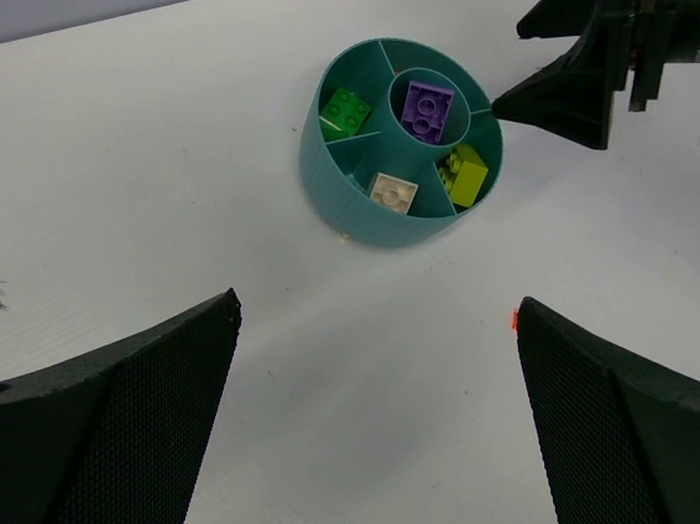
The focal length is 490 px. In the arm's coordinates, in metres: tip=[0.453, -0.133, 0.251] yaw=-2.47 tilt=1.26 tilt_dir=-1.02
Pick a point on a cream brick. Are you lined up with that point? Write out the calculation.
Cream brick: at (395, 193)
Where the gripper would land if lowered straight down: (278, 374)
Offset right in the image: about 0.066 m
Offset up in the image: about 0.128 m
Image right, in the arm's axes = (cos(yaw), sin(yaw)) = (cos(-2.47), sin(-2.47)) = (-0.783, -0.622)
Image up, in the arm's axes = (-sin(yaw), cos(yaw)) = (0.622, -0.783)
Move = offset right * image right + offset up * image up = 0.066 * (-0.783, -0.622) + 0.128 * (0.622, -0.783) = (0.028, -0.141) m
Target = tip + move = (0.453, -0.133) + (0.028, -0.141) = (0.481, -0.274) m
Length of the move = sqrt(0.028^2 + (-0.141)^2) = 0.144 m
Lined up (within 0.02 m)? 0.144 >= 0.02, so no
